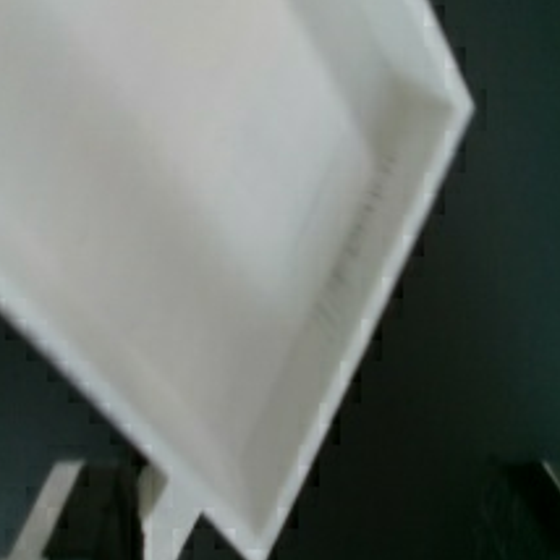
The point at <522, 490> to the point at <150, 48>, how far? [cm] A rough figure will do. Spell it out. Eleven centimetres.
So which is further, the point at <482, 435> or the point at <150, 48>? The point at <482, 435>.
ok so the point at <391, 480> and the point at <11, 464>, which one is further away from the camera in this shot The point at <391, 480>.
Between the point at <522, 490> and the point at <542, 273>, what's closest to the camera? The point at <522, 490>.
